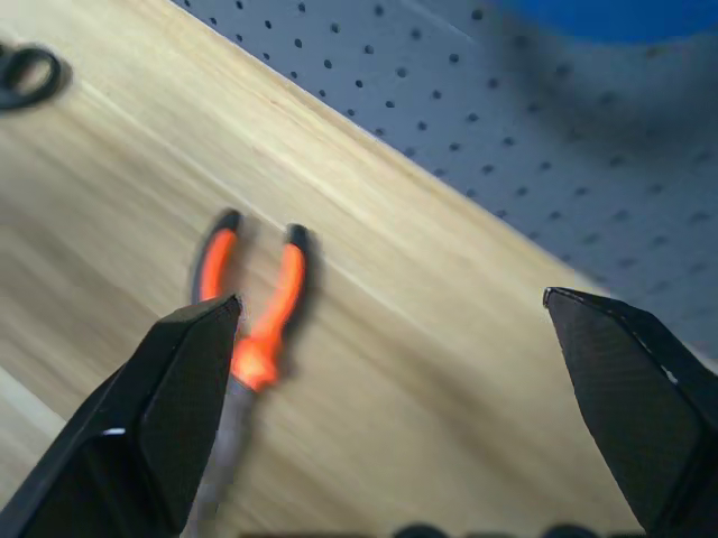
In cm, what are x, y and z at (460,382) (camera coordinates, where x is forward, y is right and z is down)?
(23.2, 5.6, 5.9)

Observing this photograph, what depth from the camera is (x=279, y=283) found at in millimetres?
236

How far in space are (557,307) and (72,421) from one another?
96 mm

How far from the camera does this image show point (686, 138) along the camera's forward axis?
0.18 metres

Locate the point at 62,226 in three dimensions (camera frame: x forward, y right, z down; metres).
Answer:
(0.226, -0.151, -0.022)

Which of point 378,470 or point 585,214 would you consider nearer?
point 378,470

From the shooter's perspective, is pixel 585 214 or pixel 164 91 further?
pixel 164 91

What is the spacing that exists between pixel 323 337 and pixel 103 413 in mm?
168

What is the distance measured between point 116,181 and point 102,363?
0.338ft

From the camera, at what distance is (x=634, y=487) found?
0.236 ft

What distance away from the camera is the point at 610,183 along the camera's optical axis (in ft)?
0.71

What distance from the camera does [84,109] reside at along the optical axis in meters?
0.26

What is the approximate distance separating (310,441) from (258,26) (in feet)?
0.80

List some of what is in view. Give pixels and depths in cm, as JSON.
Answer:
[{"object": "scissors", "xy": [26, 76], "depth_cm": 26.0}]

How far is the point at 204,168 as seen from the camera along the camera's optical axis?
25.8cm

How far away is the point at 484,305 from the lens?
0.26 metres

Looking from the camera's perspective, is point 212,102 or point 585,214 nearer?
point 585,214

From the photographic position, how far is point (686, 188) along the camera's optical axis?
198 millimetres
